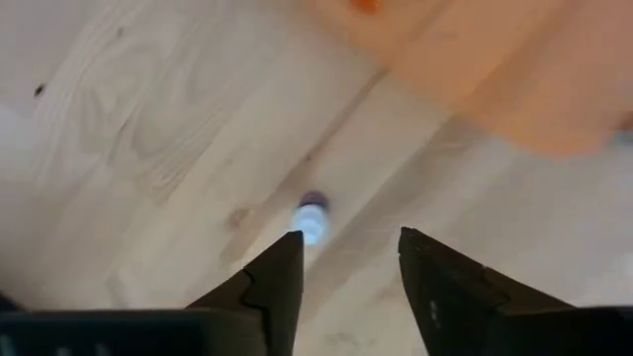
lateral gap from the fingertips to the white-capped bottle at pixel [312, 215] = left 15 millimeters
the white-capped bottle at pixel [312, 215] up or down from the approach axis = down
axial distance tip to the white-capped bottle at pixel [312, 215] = 75 millimeters
